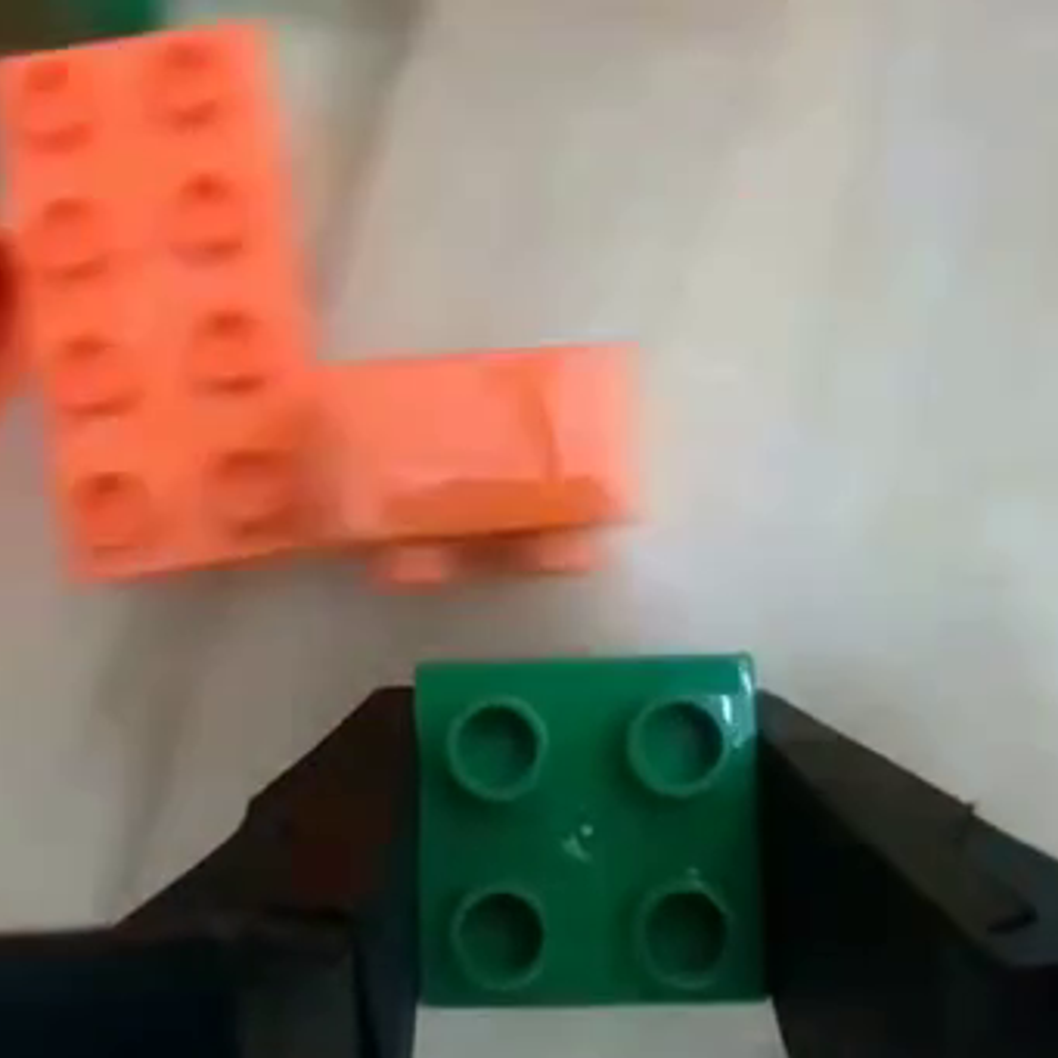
Would you mind estimating how wide the orange brick at 479,435 is? No need to be exact. Answer: 30 millimetres
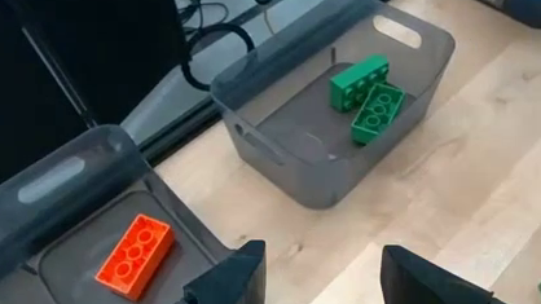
Would you mind estimating how wide the orange block at 130,268 is? No need to be exact. Answer: 38 millimetres
